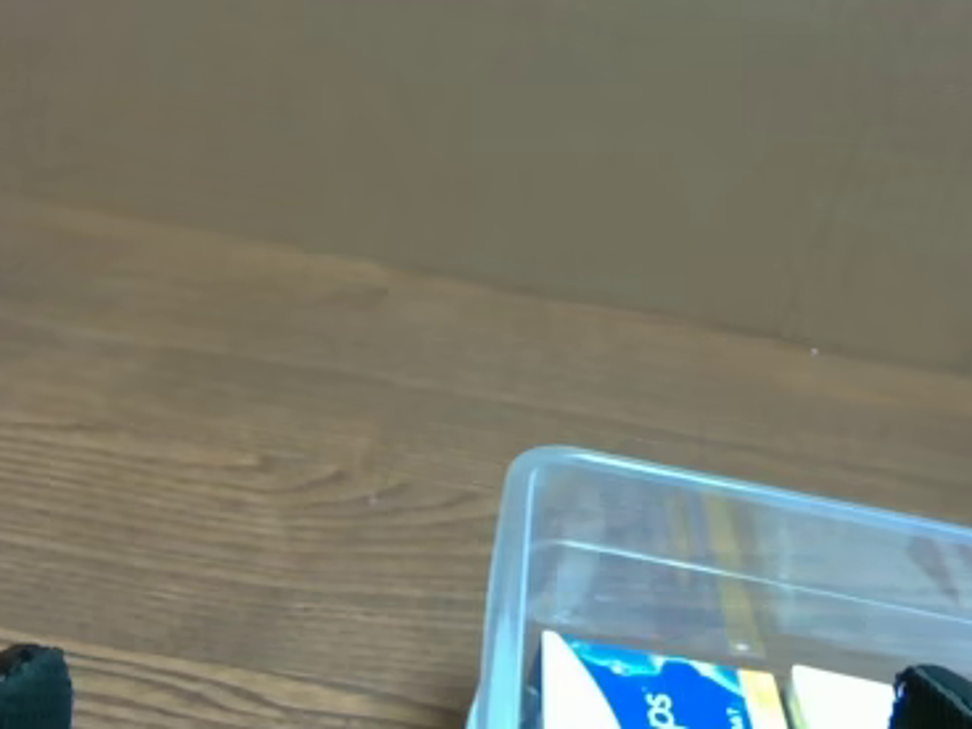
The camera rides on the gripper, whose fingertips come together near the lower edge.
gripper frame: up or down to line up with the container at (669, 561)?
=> Down.
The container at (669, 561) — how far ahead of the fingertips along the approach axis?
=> 156 mm.
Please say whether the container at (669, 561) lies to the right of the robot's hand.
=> Yes.
